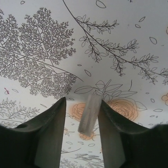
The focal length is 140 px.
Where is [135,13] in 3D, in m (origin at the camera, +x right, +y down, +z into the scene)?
(0.039, -0.055, 0.105)

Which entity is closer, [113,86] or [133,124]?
[133,124]

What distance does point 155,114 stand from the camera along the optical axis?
0.491 ft

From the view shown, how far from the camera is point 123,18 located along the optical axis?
10.8 centimetres

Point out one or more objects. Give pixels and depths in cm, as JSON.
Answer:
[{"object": "cap", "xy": [88, 113], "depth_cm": 12.9}]

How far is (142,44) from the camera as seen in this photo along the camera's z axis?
0.116 metres

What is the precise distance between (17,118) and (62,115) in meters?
0.092

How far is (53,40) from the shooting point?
0.123m

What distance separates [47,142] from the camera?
0.236 feet

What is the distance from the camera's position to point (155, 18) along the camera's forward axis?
0.105 meters

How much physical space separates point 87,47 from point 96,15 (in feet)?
0.088

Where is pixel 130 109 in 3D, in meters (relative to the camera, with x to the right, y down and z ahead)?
(0.051, 0.028, 0.151)

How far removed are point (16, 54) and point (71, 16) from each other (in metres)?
0.066

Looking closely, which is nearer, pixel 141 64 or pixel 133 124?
pixel 133 124

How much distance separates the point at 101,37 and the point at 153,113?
0.100 metres

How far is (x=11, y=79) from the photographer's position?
0.495 ft

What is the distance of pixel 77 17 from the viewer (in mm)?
112

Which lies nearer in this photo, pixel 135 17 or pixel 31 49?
pixel 135 17
